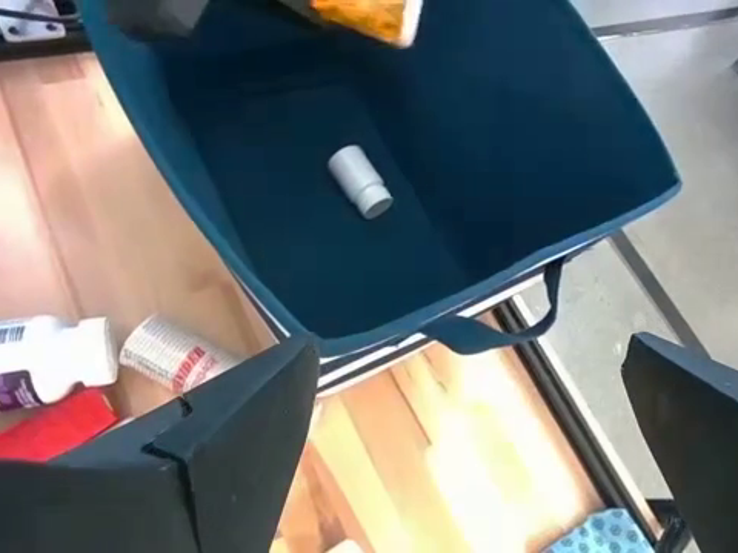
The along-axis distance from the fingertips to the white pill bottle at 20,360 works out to 0.21 m.
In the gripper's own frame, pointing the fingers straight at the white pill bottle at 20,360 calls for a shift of 0.31 m left and 0.13 m down.
